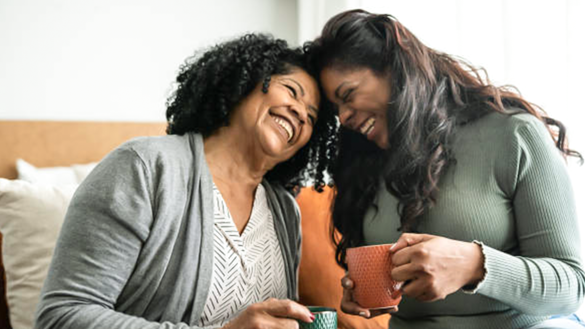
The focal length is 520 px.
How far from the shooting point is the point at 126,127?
2503mm

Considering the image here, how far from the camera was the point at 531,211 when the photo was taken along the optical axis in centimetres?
104

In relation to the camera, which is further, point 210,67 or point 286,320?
point 210,67

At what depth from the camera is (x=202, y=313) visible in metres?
1.12

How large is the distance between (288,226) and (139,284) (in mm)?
464

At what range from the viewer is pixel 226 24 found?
9.43ft

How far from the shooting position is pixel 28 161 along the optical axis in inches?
90.7

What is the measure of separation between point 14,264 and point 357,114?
99 cm

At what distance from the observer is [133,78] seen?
2678 mm

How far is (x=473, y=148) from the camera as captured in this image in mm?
1160

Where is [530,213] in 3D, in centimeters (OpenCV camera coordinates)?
(48, 10, 104)

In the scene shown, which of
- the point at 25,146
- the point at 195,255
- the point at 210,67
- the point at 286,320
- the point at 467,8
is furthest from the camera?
the point at 25,146

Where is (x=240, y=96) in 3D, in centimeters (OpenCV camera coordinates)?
(-13, -17, 132)

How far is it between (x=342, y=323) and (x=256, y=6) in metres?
2.04

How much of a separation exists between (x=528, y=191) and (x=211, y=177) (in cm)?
68

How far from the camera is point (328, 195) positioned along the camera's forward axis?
176 centimetres

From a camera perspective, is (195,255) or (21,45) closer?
(195,255)

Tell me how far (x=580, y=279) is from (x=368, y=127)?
567 mm

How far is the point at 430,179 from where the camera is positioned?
1.14m

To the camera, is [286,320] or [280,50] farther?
[280,50]

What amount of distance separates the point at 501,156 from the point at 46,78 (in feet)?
7.19

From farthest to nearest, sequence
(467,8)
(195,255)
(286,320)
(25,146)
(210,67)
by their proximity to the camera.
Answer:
(25,146) → (467,8) → (210,67) → (195,255) → (286,320)

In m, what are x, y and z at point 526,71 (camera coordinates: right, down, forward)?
(0.67, -0.27, 1.48)
